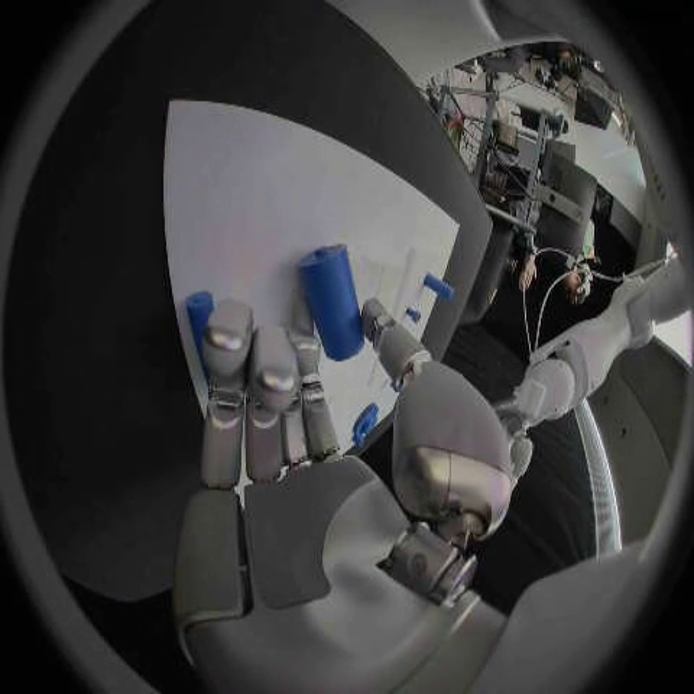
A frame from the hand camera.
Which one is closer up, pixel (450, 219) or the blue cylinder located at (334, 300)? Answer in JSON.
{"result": "blue cylinder located at (334, 300)"}
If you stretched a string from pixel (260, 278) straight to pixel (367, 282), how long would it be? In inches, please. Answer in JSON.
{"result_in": 3.9}
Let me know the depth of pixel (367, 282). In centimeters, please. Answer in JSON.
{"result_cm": 17.3}
